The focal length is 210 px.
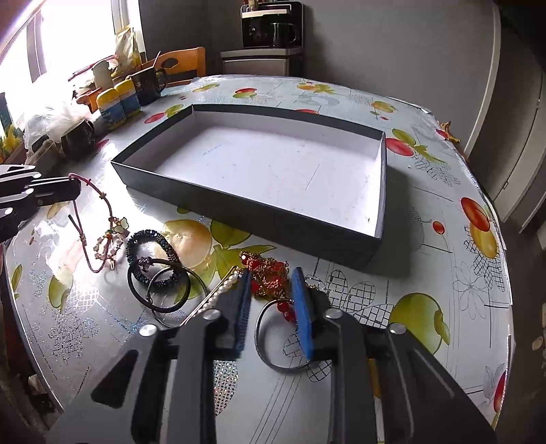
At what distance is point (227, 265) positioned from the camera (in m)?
0.155

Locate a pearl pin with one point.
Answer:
[222, 290]

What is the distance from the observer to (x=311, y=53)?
996 millimetres

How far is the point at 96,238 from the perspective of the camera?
0.174 meters

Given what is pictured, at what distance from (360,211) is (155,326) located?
179 mm

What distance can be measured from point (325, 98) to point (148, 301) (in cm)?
47.4

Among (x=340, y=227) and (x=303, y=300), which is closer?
(x=303, y=300)

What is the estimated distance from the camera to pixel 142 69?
63.3 cm

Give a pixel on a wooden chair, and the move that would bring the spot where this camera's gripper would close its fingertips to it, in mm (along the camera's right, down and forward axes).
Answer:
[184,65], offset (-351, -683, 488)

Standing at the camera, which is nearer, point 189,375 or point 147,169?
point 189,375

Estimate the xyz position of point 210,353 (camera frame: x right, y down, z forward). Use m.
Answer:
(-0.021, 0.045, 0.061)

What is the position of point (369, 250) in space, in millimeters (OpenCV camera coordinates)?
(63, 17, 123)

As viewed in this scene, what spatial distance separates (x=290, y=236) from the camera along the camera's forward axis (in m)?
0.150

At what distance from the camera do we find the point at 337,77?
1060 millimetres

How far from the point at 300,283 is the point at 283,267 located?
0.128ft

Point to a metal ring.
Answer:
(259, 337)

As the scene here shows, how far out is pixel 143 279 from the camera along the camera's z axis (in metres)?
0.140

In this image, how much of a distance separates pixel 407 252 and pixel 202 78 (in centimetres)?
76.5

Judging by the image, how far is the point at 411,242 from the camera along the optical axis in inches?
6.25

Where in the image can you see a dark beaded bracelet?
(149, 239)

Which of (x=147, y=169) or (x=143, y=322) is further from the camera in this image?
(x=147, y=169)
